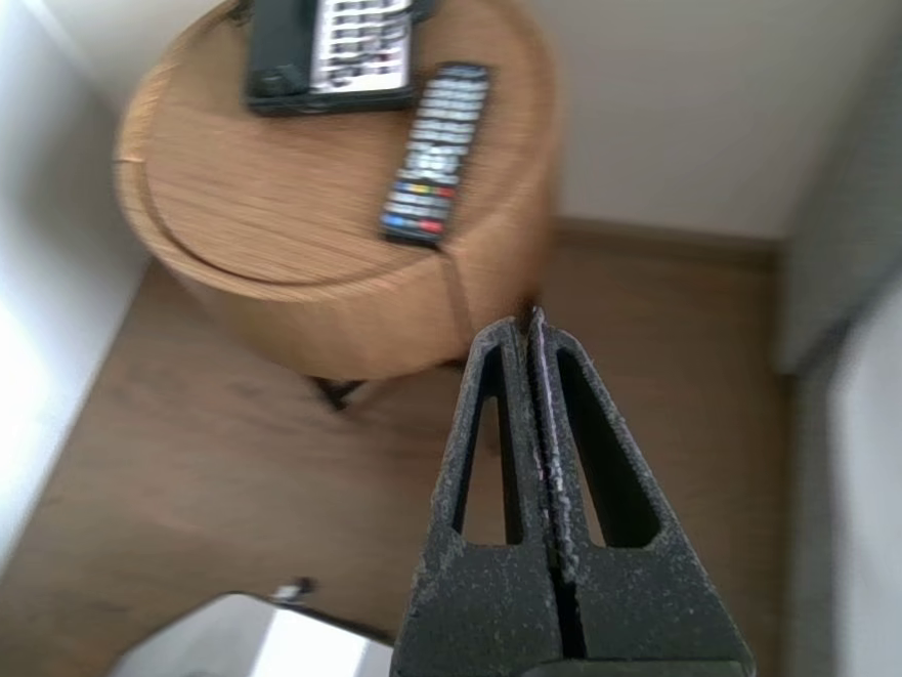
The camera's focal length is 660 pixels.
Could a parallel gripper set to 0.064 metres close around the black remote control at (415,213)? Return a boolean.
true
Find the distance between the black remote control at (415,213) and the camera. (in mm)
Estimated at 512 millimetres.
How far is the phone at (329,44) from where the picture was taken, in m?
Close to 0.564 metres.
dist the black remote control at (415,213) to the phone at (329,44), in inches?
I'd say 7.3 inches.
